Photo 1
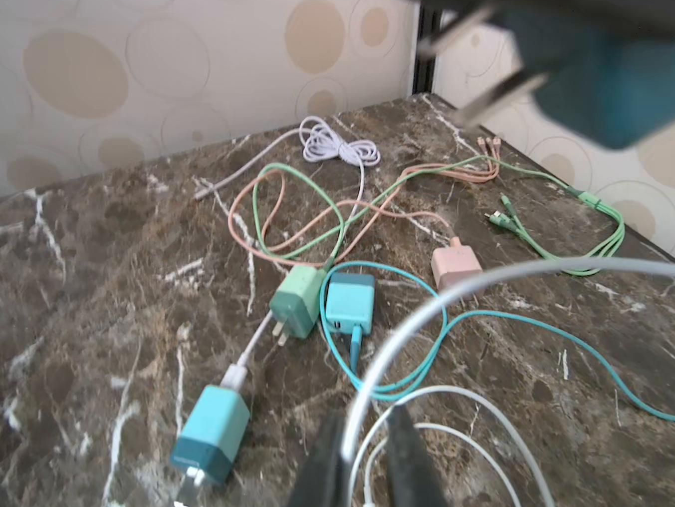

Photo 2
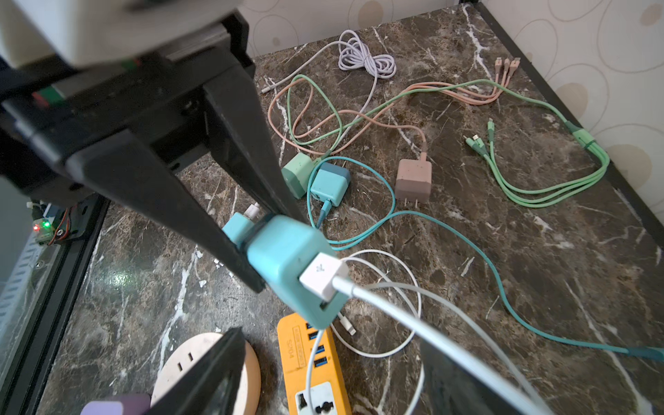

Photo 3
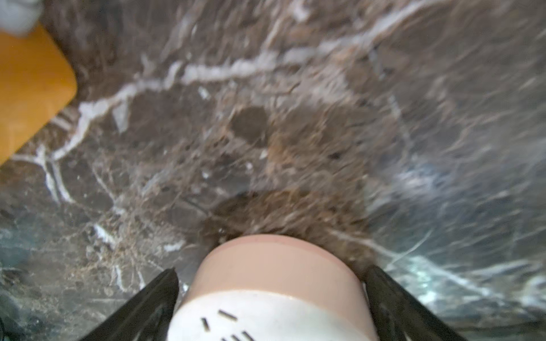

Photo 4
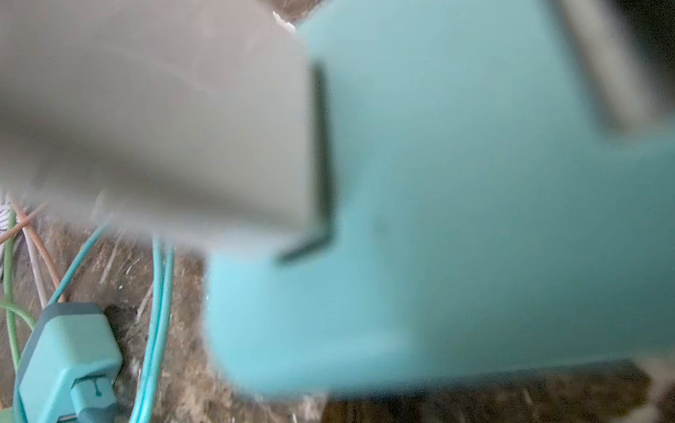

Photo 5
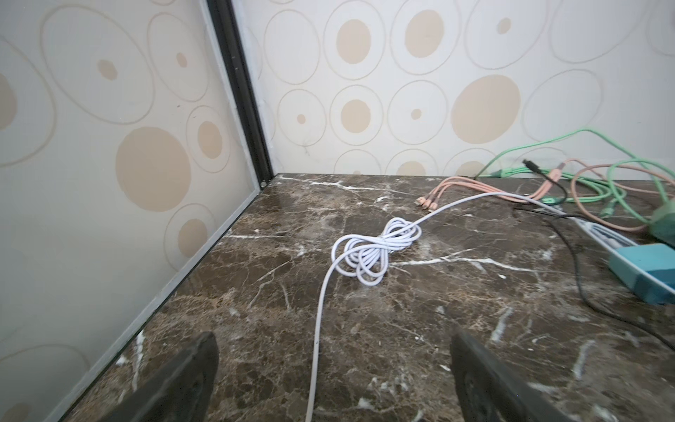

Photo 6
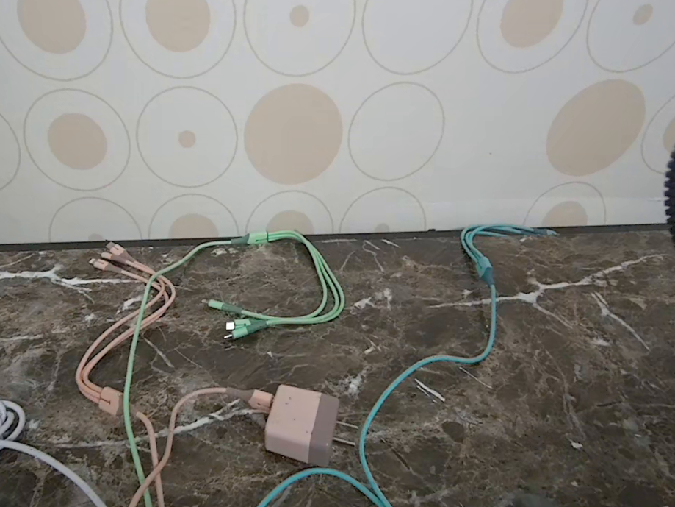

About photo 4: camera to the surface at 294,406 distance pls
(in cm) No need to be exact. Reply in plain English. The surface at 294,406 appears at a camera distance of 12 cm.
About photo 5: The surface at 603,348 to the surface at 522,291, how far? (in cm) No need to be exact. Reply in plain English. The real-world distance between the surface at 603,348 and the surface at 522,291 is approximately 6 cm.
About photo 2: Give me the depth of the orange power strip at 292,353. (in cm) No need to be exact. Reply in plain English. The orange power strip at 292,353 lies at roughly 22 cm from the camera.
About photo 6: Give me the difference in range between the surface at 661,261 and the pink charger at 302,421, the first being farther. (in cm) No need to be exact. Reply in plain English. Behind the pink charger at 302,421, at a greater camera distance, sits the surface at 661,261, by 24 cm.
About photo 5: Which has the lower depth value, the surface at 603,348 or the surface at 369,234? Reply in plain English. Between the surface at 603,348 and the surface at 369,234, the lens is nearest to the surface at 603,348.
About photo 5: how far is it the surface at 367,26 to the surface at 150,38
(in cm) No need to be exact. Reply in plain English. A straight line from the surface at 367,26 to the surface at 150,38 would be 31 cm long.
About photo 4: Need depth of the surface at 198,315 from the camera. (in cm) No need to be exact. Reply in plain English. The picture puts the surface at 198,315 at a depth of 16 cm.
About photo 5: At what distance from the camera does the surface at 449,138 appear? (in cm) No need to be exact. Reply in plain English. The scene depth at the surface at 449,138 is 44 cm.
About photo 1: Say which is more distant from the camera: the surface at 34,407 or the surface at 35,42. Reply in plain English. Between the surface at 34,407 and the surface at 35,42, the one lying at greater depth is the surface at 35,42.
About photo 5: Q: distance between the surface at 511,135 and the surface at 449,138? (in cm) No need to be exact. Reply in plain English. The distance from the surface at 511,135 to the surface at 449,138 is 10 cm.
